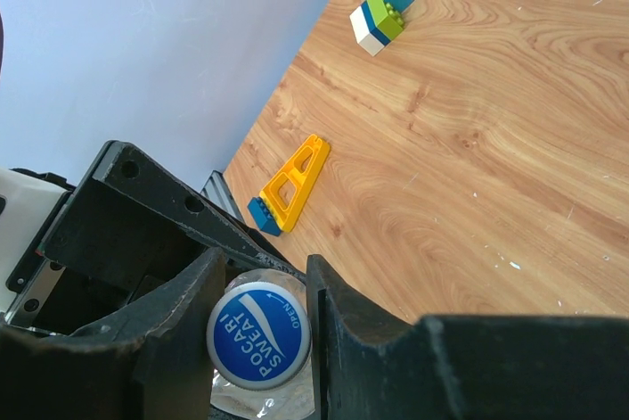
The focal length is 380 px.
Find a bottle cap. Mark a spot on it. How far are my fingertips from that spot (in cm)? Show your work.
Where the fingertips would meet: pixel (265, 258), depth ≈ 14.9 cm
Bottle cap: pixel (259, 327), depth ≈ 10.0 cm
Ahead = object depth - fingertip depth = 10.0 - 14.9 = -4.9 cm
Right of the fingertips ≈ 0.0 cm
Down from the fingertips ≈ 1.2 cm
Distance = √(ahead² + right² + down²) = √((-4.9)² + 0.0² + 1.2²) = 5.0 cm
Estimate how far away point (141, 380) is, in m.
0.062
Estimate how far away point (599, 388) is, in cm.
3.0
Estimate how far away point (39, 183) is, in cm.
16.9
